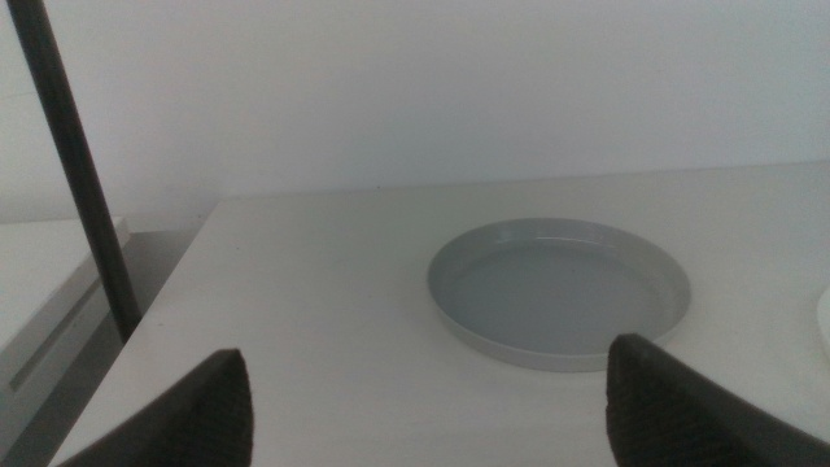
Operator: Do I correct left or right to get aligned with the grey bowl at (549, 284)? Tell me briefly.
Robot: From what I can see, right.
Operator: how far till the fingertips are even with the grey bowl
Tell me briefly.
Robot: About 12.0 inches.
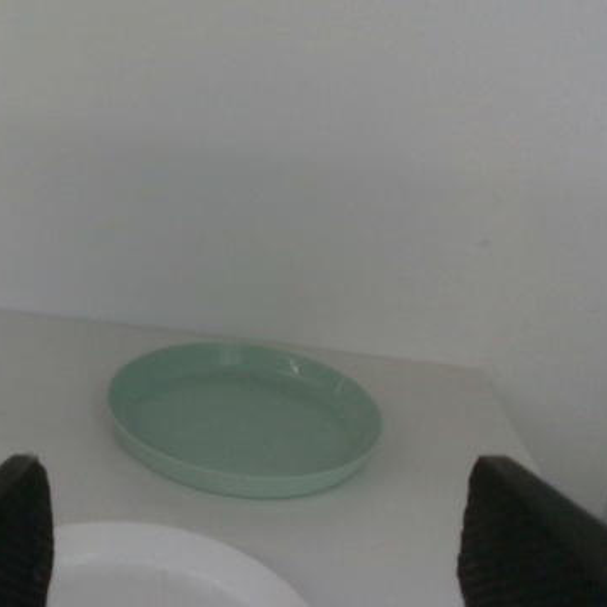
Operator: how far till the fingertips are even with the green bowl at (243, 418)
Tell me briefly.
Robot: About 15.1 inches.
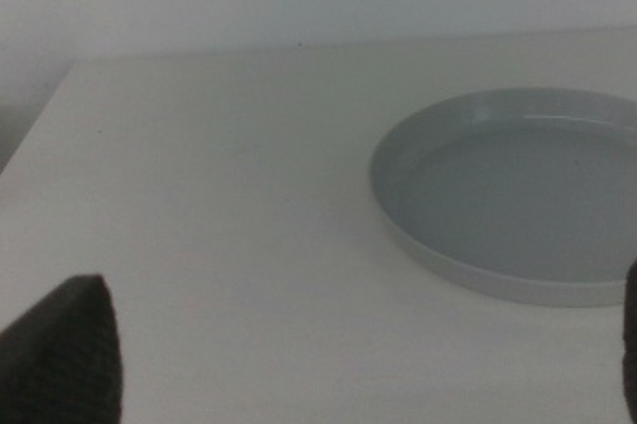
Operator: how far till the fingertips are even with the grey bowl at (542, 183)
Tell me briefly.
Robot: About 12.0 inches.
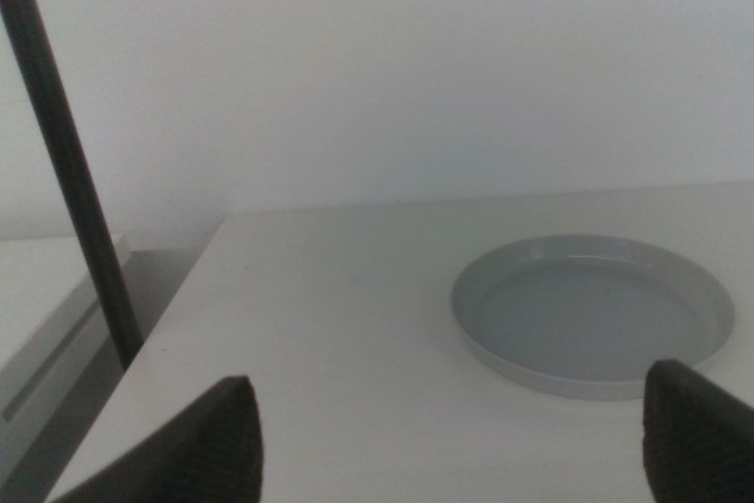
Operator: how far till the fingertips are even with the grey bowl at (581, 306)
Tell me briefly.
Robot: About 12.0 inches.
